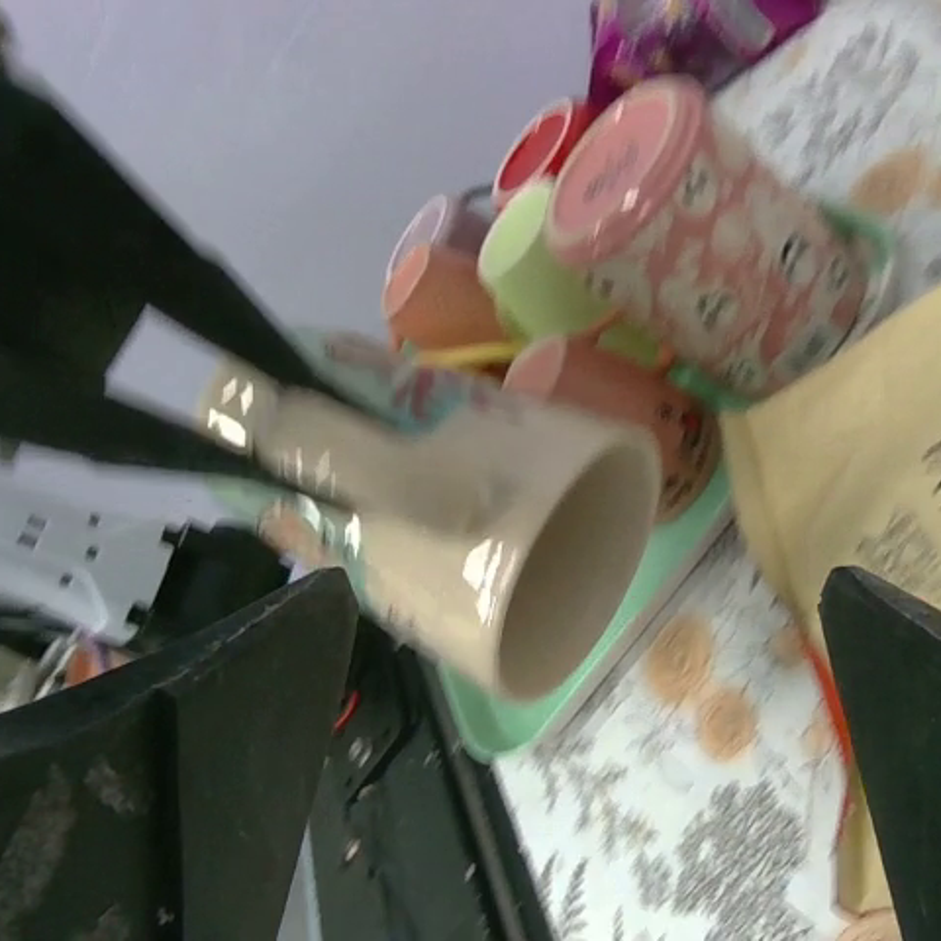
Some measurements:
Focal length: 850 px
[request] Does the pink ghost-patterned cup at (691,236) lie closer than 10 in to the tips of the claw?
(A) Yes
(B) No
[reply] A
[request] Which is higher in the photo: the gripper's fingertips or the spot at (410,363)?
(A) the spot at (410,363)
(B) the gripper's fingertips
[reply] A
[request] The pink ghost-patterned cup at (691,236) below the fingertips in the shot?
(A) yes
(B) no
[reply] B
